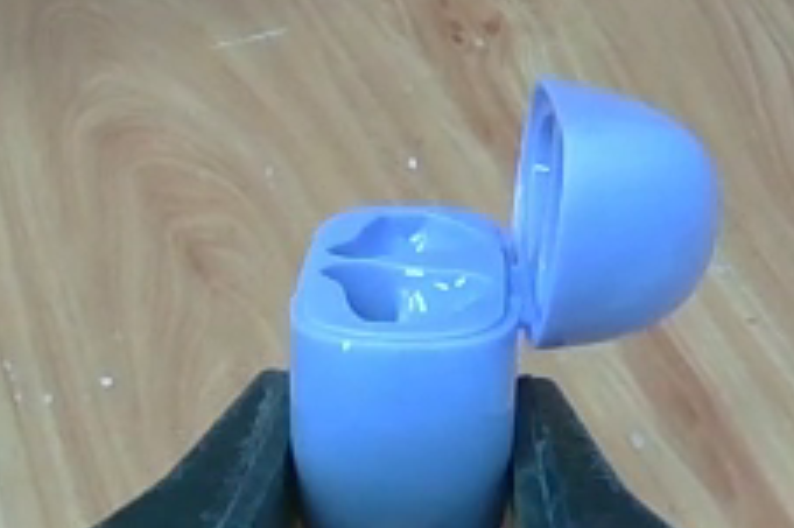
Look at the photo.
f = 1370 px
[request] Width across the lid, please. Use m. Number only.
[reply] 0.018
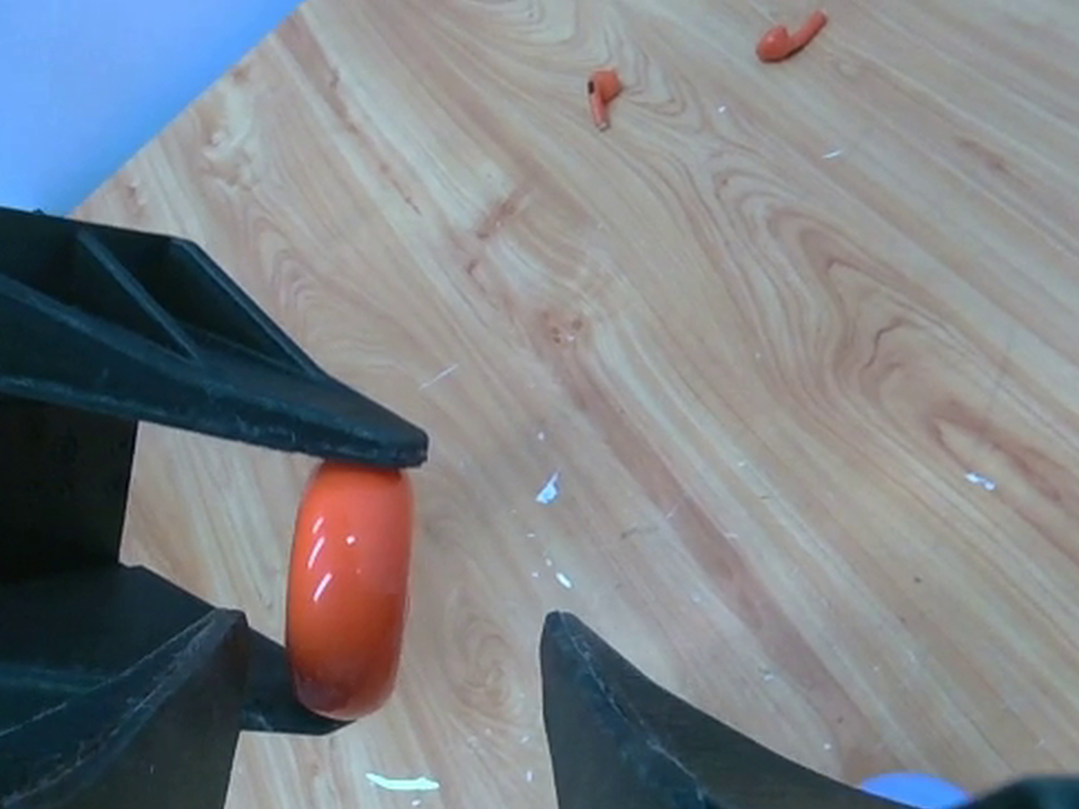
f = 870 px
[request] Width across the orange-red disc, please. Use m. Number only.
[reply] 0.020
